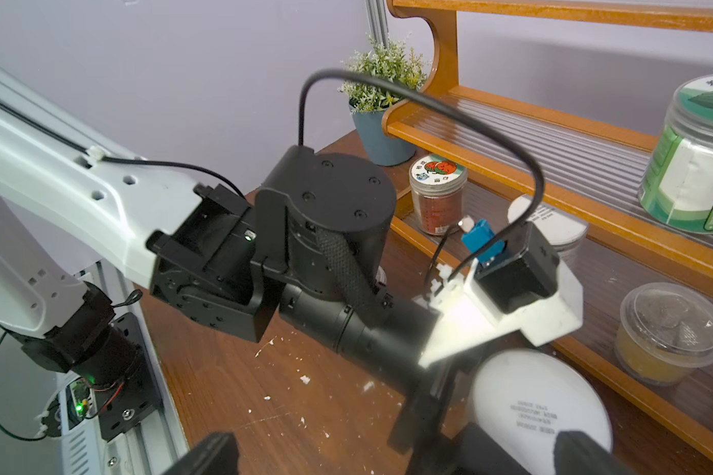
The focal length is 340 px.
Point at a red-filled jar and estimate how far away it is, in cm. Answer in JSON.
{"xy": [438, 179], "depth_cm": 47.6}
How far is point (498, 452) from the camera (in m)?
0.191
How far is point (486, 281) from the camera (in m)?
0.172
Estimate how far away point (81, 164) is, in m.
0.202
